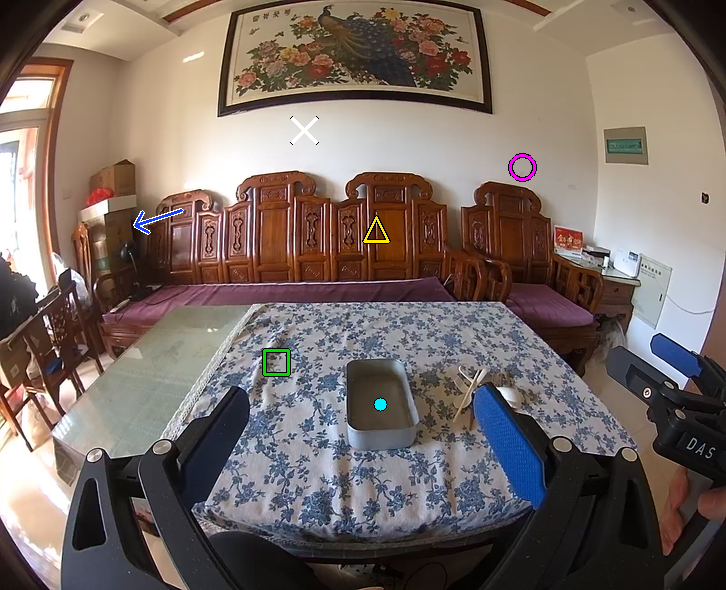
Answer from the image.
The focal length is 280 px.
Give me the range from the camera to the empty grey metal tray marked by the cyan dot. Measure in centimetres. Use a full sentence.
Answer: The camera depth at the empty grey metal tray marked by the cyan dot is 55.3 cm.
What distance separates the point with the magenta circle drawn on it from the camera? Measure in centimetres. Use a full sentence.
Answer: The image puts the point with the magenta circle drawn on it at a depth of 151.6 cm.
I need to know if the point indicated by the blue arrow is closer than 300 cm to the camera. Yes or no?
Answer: yes
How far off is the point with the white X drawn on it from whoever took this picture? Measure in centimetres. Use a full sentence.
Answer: The image puts the point with the white X drawn on it at a depth of 146.4 cm.
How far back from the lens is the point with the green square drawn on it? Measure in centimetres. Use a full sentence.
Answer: In camera coordinates, the point with the green square drawn on it has a depth of 68.5 cm.
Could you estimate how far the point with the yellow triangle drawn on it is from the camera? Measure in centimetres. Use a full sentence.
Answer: The point with the yellow triangle drawn on it is at a depth of 162.3 cm.
